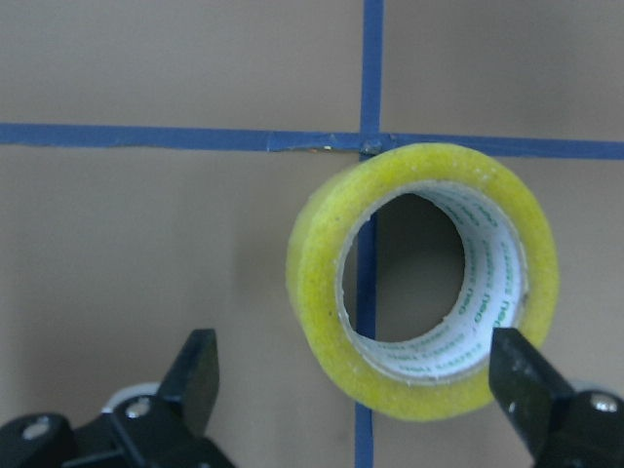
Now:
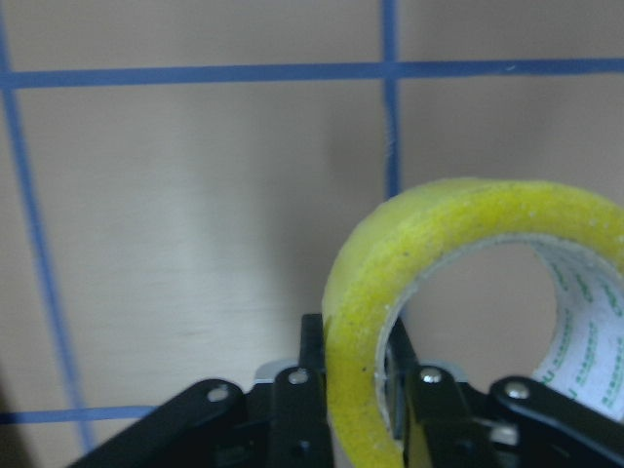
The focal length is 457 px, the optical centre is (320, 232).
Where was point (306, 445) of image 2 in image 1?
on the gripper
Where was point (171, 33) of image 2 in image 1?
out of view
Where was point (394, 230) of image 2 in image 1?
moved
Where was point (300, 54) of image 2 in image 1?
out of view
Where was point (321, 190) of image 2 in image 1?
out of view
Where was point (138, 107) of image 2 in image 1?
out of view
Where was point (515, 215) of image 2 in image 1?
moved
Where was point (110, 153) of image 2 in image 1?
out of view
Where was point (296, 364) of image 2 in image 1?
on the gripper
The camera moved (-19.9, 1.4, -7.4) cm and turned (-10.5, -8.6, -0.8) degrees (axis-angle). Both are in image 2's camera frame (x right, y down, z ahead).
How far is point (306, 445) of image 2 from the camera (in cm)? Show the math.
Same point in image 1: it moves with the camera, so can't triangulate
Depth by eye ≈ 8.1 cm
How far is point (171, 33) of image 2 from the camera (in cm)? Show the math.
Same point in image 1: out of view, so can't triangulate
Depth by eye ≈ 27.1 cm
